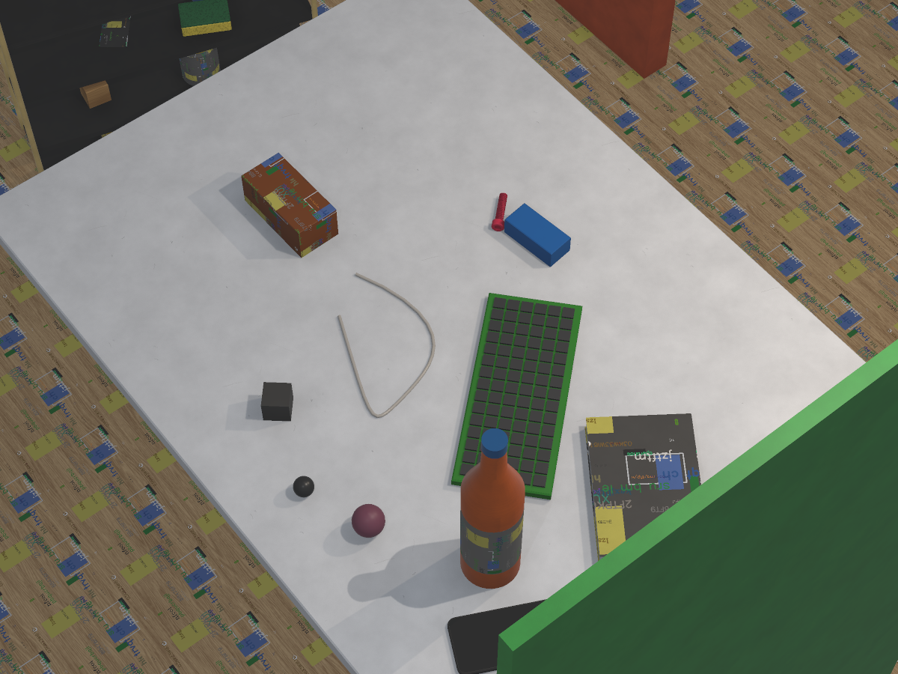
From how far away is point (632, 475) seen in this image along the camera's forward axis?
233.3cm

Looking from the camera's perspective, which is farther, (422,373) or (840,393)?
(422,373)

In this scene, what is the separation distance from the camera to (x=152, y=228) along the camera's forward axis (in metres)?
2.585

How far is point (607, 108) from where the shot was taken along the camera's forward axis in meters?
3.842

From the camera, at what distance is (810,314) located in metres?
2.500

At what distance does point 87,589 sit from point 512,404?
1151 millimetres

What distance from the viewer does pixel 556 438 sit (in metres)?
2.375

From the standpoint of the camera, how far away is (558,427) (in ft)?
7.822

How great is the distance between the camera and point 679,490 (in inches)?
91.35

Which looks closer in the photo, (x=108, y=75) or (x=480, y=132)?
(x=480, y=132)

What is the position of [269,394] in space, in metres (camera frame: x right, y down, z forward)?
(-0.236, 0.075, 2.387)

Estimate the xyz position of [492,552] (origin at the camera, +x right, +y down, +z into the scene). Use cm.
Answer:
(5.3, 25.9, 218.8)

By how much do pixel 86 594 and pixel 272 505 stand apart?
1001 millimetres

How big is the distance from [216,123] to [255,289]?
1.016ft

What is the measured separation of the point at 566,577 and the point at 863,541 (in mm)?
369

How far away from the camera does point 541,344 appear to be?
2.457m

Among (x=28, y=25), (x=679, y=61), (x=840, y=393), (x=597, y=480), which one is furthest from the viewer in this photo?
(x=679, y=61)
